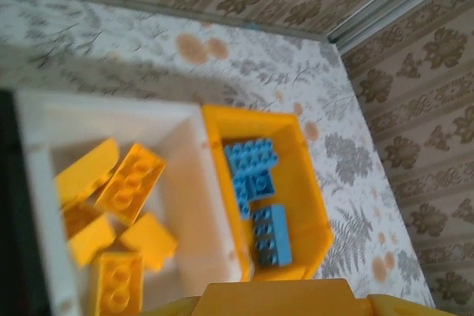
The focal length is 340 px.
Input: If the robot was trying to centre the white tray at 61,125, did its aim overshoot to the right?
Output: yes
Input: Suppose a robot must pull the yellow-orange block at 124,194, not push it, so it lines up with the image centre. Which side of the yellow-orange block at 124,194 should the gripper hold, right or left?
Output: right
